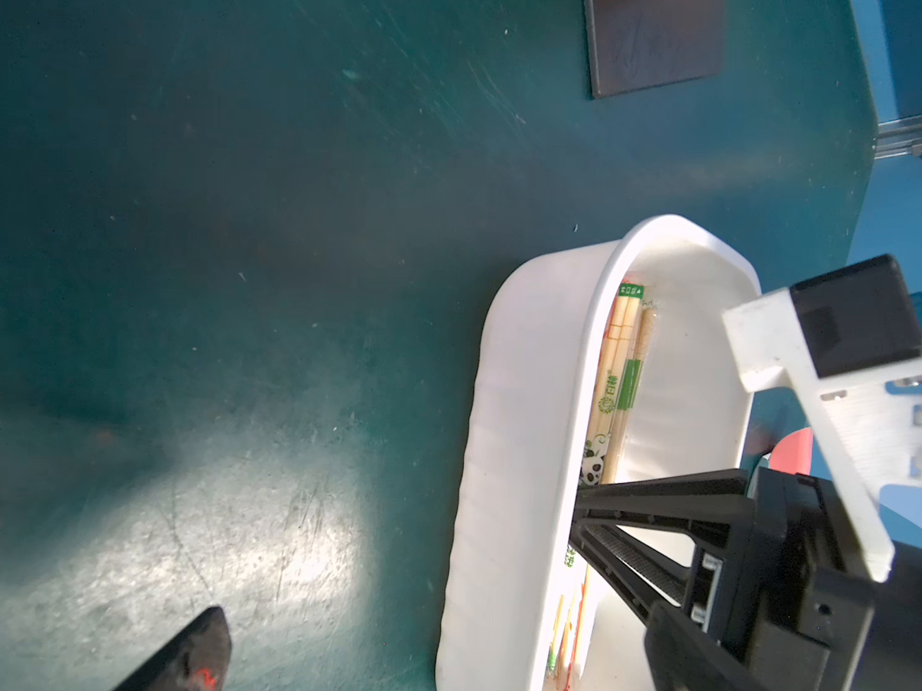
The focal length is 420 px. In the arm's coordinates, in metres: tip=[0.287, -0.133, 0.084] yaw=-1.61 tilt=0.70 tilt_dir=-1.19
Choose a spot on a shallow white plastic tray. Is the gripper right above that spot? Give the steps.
Shallow white plastic tray: at (547, 315)
Going straight down, the gripper lands at: (321, 479)
Error right in the image: about 0.067 m
Error up in the image: about 0.054 m
Image right, in the arm's axes = (cos(yaw), sin(yaw)) = (cos(-1.61), sin(-1.61)) = (-0.039, -0.999)
Image up, in the arm's axes = (-sin(yaw), cos(yaw)) = (0.999, -0.039)
Move = error right * image right + error up * image up = 0.067 * (-0.039, -0.999) + 0.054 * (0.999, -0.039) = (0.051, -0.069) m
New position = tip + move = (0.287, -0.133) + (0.051, -0.069) = (0.338, -0.202) m
Distance to move = sqrt(0.051^2 + (-0.069)^2) = 0.086 m
Lined up (within 0.02 m)? 0.086 >= 0.02, so no
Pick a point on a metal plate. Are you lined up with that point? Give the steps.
Metal plate: at (655, 12)
Going straight down, the gripper lands at: (321, 479)
Error right in the image: about 0.188 m
Error up in the image: about 0.191 m
Image right, in the arm's axes = (cos(yaw), sin(yaw)) = (cos(-1.61), sin(-1.61)) = (-0.039, -0.999)
Image up, in the arm's axes = (-sin(yaw), cos(yaw)) = (0.999, -0.039)
Move = error right * image right + error up * image up = 0.188 * (-0.039, -0.999) + 0.191 * (0.999, -0.039) = (0.183, -0.195) m
New position = tip + move = (0.287, -0.133) + (0.183, -0.195) = (0.470, -0.328) m
Distance to move = sqrt(0.183^2 + (-0.195)^2) = 0.267 m
Lined up (within 0.02 m)? 0.267 >= 0.02, so no
